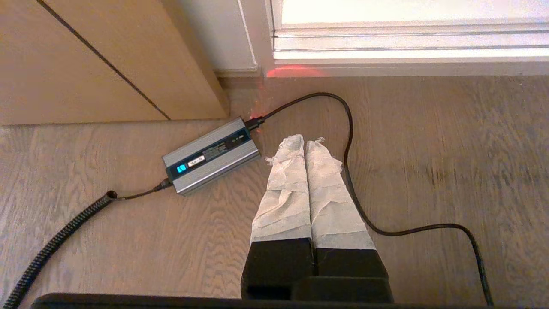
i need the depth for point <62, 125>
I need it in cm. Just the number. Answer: 80.4
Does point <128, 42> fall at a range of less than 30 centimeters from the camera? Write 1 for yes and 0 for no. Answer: 0
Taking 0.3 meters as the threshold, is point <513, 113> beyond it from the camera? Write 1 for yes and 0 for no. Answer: 1
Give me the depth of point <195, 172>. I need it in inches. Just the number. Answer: 26.8
